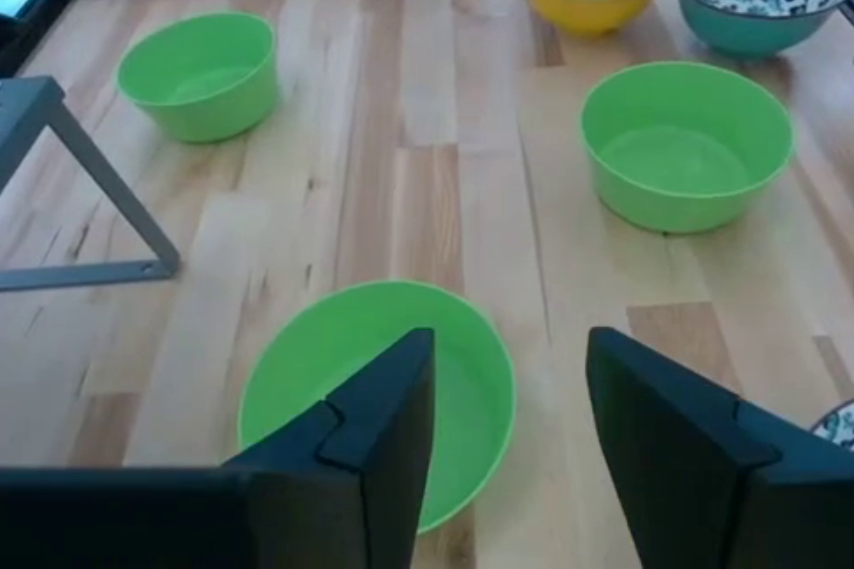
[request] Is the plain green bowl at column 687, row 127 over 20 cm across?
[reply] nope
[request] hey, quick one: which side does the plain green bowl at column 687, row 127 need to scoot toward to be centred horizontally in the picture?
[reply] left
